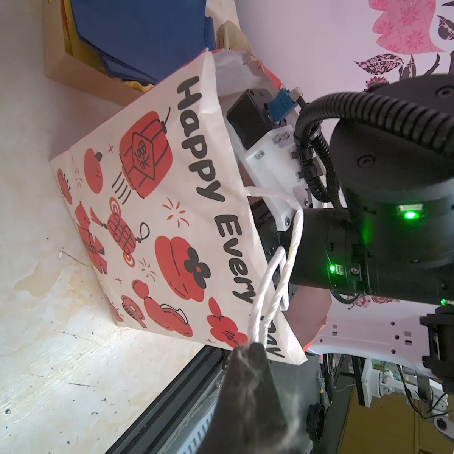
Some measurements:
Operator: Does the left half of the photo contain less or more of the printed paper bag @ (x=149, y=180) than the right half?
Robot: more
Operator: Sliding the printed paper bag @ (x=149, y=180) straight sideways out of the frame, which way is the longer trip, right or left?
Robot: right
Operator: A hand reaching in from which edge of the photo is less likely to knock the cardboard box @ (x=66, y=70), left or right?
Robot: right
